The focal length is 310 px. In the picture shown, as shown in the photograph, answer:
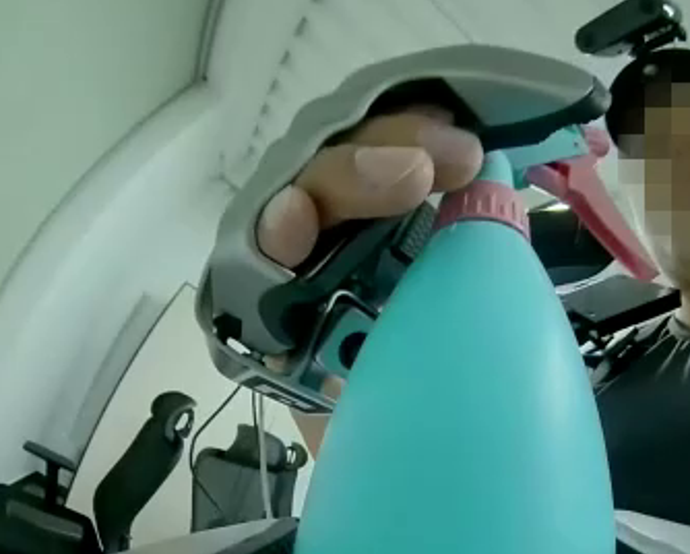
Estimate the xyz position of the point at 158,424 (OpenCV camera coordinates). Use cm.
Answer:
(-76.9, 52.7, 112.0)

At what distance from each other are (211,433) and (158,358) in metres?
0.608

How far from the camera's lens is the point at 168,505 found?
159.1cm

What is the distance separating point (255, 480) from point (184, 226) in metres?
2.124

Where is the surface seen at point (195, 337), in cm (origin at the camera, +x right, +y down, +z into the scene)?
(-106.8, 38.4, 219.6)

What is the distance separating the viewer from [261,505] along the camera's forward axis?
4.353 feet

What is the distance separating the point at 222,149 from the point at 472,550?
2.890 m

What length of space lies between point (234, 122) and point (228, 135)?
0.399 ft

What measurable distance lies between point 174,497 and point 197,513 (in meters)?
0.833

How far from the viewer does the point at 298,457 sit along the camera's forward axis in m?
1.608

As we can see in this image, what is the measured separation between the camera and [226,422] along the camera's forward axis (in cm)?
202.8

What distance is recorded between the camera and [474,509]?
5.0 centimetres

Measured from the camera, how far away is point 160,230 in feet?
8.068

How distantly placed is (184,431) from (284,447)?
21.11 inches

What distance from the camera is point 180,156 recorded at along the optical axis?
2039 mm

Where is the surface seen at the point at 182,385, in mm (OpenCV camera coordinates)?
(-1126, 668, 2022)

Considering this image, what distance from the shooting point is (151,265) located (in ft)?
8.144

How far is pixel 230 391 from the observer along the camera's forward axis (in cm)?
215.0
